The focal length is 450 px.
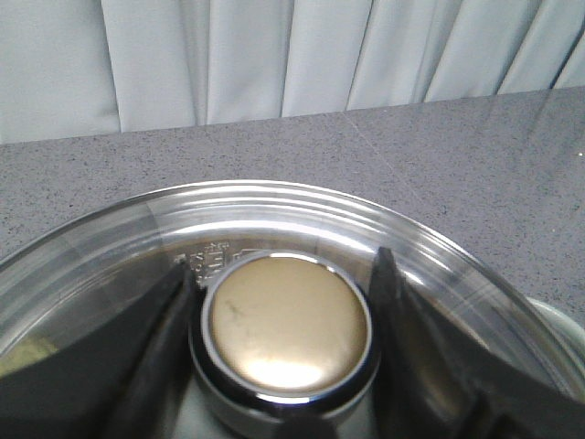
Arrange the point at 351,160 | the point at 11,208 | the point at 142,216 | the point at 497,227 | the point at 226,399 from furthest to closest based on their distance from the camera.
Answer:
the point at 351,160 → the point at 497,227 → the point at 11,208 → the point at 142,216 → the point at 226,399

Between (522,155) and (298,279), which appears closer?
(298,279)

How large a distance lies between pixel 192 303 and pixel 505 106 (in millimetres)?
667

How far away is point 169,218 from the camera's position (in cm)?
20.0

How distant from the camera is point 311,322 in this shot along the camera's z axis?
0.10 metres

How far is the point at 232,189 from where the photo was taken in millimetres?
208

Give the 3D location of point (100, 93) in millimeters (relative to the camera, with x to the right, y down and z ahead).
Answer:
(-194, -106, 454)

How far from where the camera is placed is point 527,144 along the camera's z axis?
58.2 centimetres

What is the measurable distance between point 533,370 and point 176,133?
0.42 meters

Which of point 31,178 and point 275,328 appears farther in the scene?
point 31,178

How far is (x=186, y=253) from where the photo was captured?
0.20 metres

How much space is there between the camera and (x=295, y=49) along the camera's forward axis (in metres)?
0.51

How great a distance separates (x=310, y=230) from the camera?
213 millimetres

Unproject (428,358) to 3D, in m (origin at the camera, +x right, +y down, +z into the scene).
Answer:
(0.025, 0.029, 0.083)

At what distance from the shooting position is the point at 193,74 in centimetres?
48.2

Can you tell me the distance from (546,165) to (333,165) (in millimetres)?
266

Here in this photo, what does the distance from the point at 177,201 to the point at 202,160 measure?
27.6cm

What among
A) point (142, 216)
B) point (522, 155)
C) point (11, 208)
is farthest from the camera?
point (522, 155)

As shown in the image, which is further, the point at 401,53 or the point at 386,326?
the point at 401,53

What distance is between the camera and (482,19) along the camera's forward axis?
0.58 m

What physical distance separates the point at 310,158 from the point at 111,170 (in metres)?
0.21

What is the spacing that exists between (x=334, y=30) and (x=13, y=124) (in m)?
0.35

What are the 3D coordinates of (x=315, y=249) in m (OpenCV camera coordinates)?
(0.011, 0.024, 0.213)
